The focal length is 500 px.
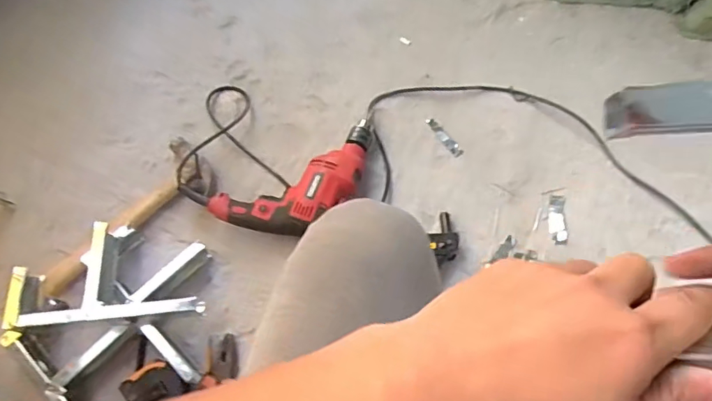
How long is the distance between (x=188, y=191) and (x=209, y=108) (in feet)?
0.56

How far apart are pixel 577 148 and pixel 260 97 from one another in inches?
22.29

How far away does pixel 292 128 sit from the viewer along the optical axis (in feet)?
2.92

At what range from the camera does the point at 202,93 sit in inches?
35.43

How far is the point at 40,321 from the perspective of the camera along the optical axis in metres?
0.68

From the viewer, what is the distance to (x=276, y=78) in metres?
0.92

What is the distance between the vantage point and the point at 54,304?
72.8cm

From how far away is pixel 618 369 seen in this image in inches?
6.95

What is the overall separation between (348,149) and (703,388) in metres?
0.65

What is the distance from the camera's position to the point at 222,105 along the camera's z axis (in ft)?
2.93

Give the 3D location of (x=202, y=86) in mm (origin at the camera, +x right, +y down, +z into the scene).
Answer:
(-280, -206, 905)

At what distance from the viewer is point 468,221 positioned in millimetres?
817

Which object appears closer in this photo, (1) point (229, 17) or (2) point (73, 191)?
(2) point (73, 191)

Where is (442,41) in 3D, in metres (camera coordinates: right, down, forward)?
(0.164, -0.303, 0.948)

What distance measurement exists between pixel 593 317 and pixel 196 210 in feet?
2.41

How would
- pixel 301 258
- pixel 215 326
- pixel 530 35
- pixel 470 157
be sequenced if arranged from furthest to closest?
1. pixel 530 35
2. pixel 470 157
3. pixel 215 326
4. pixel 301 258

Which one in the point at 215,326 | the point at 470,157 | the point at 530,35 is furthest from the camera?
the point at 530,35

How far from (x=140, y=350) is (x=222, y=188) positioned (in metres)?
0.27

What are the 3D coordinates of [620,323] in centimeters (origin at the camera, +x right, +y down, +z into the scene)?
(9.7, 4.5, 18.2)

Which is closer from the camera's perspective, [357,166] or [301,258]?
[301,258]

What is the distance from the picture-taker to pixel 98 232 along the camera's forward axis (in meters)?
0.70

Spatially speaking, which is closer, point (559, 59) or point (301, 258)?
point (301, 258)

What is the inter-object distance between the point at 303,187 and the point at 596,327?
62.7cm
